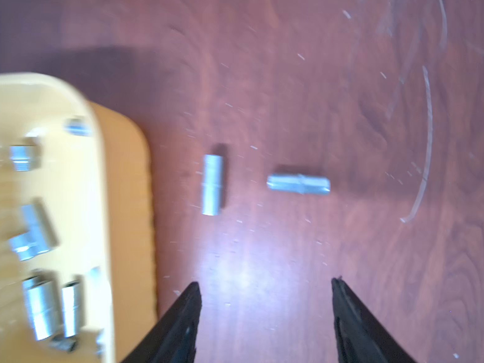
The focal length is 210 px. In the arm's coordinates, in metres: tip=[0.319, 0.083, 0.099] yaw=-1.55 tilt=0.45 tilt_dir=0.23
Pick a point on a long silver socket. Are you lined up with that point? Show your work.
Long silver socket: at (213, 161)
Spot straight below the gripper: (282, 236)
Offset right in the picture ≈ -0.057 m
Offset up in the picture ≈ 0.060 m
Picture right, in the arm's axes = (cos(yaw), sin(yaw)) = (cos(-1.55), sin(-1.55)) = (0.021, -1.000)
Picture up, in the arm's axes = (-sin(yaw), cos(yaw)) = (1.000, 0.021)
Move = offset right · picture right + offset up · picture up = -0.057 · (0.021, -1.000) + 0.060 · (1.000, 0.021) = (0.059, 0.058) m
New position = tip + move = (0.319, 0.083) + (0.059, 0.058) = (0.378, 0.141) m
Length of the move = √(0.059² + 0.058²) = 0.083 m
Lined up (within 0.02 m)? 0.083 ≥ 0.02, so no
